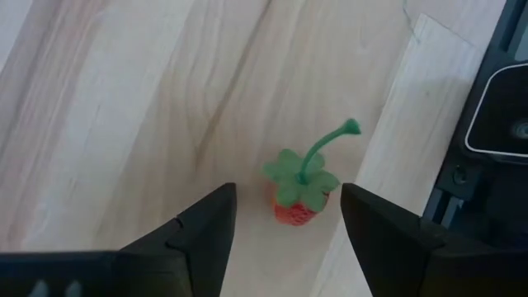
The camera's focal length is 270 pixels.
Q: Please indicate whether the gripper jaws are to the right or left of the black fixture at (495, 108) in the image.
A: left
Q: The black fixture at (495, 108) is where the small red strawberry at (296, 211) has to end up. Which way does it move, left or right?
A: right
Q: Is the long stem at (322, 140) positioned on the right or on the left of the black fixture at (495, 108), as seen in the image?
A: left
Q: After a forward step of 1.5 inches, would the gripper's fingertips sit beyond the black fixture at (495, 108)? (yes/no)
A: yes
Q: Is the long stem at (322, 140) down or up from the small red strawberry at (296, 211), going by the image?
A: up
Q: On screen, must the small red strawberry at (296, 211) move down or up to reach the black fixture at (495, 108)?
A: up
